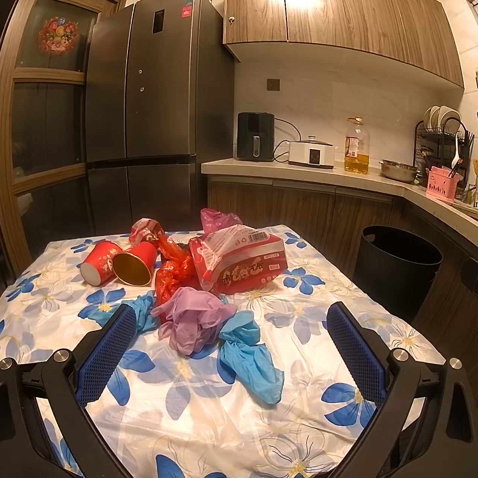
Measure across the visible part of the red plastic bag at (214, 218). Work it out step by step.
Actual size ~ 8.2 cm
Endpoints: (201, 222), (233, 213)
Size in pixels = sqrt((233 - 201)**2 + (222 - 213)**2) = 33 px
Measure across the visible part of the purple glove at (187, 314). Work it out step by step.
Actual size ~ 7.9 cm
Endpoints: (168, 300), (217, 336)
Size in pixels = sqrt((217 - 168)**2 + (336 - 300)**2) = 61 px
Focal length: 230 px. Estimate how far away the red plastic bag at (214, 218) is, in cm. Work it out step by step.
Depth = focal length * actual size / size in pixels = 230 * 8.2 / 33 = 57.2 cm
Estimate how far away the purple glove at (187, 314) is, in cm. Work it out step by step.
Depth = focal length * actual size / size in pixels = 230 * 7.9 / 61 = 29.8 cm
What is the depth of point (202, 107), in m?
0.983
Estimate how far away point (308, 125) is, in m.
1.342
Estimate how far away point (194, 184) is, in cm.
104.7
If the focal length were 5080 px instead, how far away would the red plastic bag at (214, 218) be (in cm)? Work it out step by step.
Depth = focal length * actual size / size in pixels = 5080 * 8.2 / 33 = 1262.3 cm
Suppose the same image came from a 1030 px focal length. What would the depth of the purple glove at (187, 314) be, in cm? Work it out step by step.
Depth = focal length * actual size / size in pixels = 1030 * 7.9 / 61 = 133.4 cm
